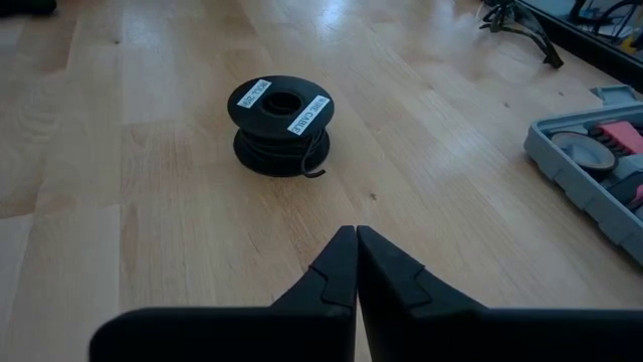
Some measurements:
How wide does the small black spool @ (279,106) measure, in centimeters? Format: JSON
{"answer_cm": 5.2}
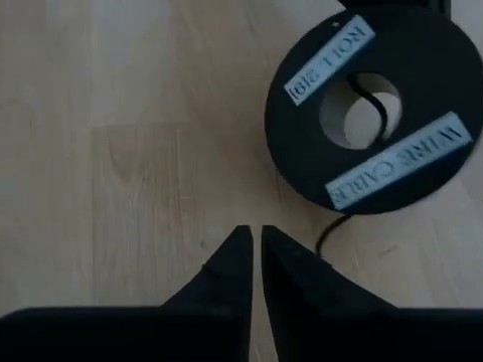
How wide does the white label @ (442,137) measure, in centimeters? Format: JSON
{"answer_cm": 1.0}
